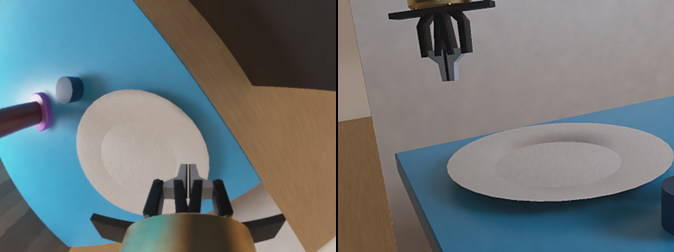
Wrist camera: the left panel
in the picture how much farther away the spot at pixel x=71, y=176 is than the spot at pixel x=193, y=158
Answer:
roughly 7.8cm
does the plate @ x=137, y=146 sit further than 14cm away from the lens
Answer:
yep
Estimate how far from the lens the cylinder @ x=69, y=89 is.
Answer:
roughly 22.3cm
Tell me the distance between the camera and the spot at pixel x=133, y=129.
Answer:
roughly 25.4cm
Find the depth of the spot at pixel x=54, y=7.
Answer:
roughly 21.9cm
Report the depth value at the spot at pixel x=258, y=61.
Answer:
roughly 61.0cm
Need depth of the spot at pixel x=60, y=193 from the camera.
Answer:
roughly 35.4cm
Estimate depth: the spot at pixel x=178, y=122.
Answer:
roughly 22.9cm
